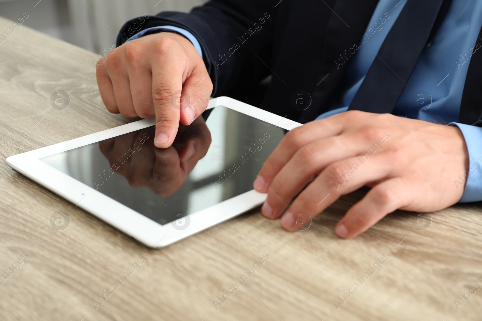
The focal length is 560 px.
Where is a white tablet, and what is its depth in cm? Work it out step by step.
Pixel: (162, 174)
Edge pixels: (10, 166), (297, 125)
Apparent span = sqrt((297 - 10)^2 + (166 - 125)^2) = 290 px
Physical span ≈ 23.5 cm
Depth = focal length * physical span / apparent span = 560 * 23.5 / 290 = 45.4 cm
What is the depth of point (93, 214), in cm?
41.3
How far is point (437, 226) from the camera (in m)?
0.428
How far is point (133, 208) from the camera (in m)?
0.409
